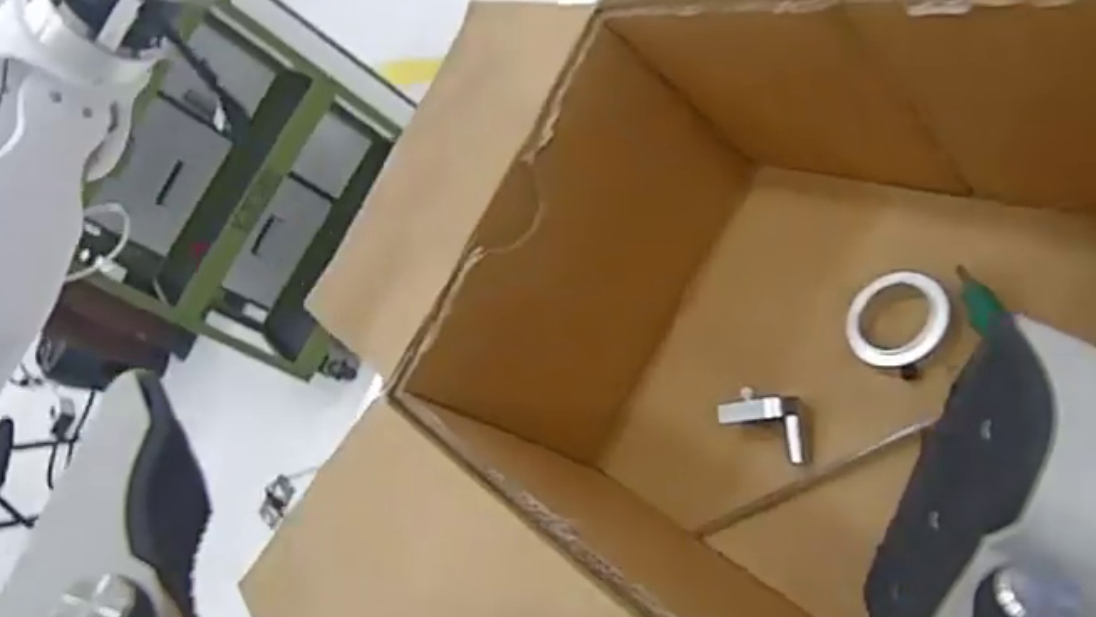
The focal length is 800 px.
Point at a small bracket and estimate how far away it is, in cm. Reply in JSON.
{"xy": [771, 414], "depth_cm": 40.7}
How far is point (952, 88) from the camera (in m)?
0.309
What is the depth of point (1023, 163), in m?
0.332
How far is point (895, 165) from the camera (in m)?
0.409
